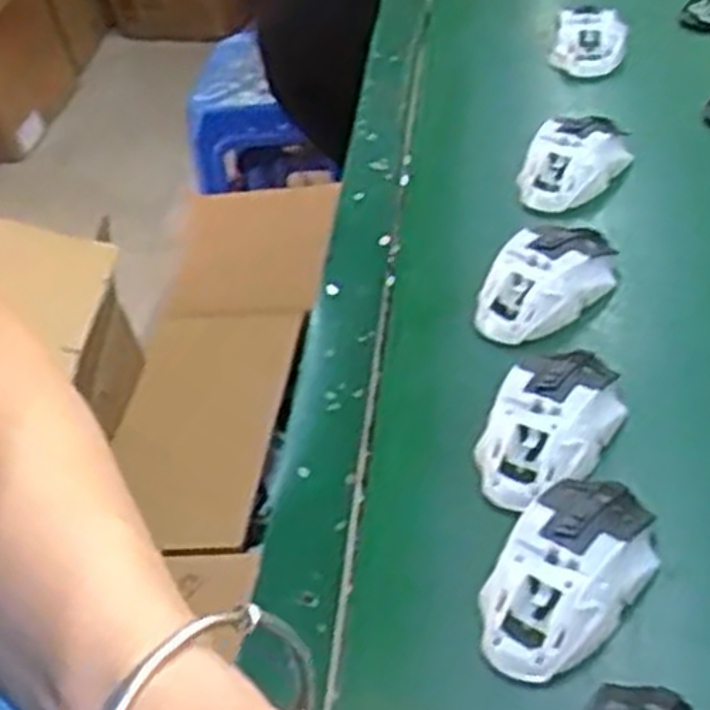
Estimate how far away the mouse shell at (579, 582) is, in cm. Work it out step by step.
Endpoints: (628, 488), (498, 673)
Actual span ~ 11.5 cm
Span in pixels = sqrt((628 - 498)**2 + (673 - 488)**2) = 226 px
Focal length ~ 1000 px
Depth = focal length * actual span / span in pixels = 1000 * 11.5 / 226 = 50.9 cm
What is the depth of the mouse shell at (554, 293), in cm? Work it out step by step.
Endpoints: (478, 332), (600, 232)
Actual span ~ 10.8 cm
Span in pixels = sqrt((600 - 478)**2 + (332 - 232)**2) = 158 px
Depth = focal length * actual span / span in pixels = 1000 * 10.8 / 158 = 68.4 cm
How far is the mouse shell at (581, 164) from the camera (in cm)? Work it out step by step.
Endpoints: (521, 165), (630, 164)
Actual span ~ 8.5 cm
Span in pixels = sqrt((630 - 521)**2 + (165 - 164)**2) = 109 px
Depth = focal length * actual span / span in pixels = 1000 * 8.5 / 109 = 78.0 cm
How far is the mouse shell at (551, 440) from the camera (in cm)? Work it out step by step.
Endpoints: (591, 352), (495, 507)
Actual span ~ 10.7 cm
Span in pixels = sqrt((591 - 495)**2 + (507 - 352)**2) = 182 px
Depth = focal length * actual span / span in pixels = 1000 * 10.7 / 182 = 58.8 cm
